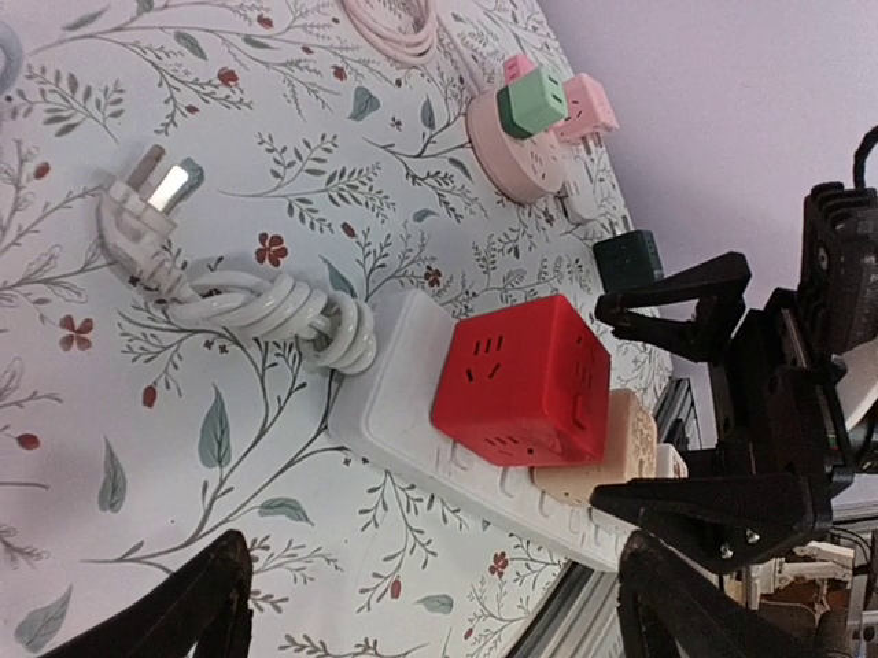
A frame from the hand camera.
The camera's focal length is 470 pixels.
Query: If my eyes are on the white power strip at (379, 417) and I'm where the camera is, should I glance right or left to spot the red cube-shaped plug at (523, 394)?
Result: right
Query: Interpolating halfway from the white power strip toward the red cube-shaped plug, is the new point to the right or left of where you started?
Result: right
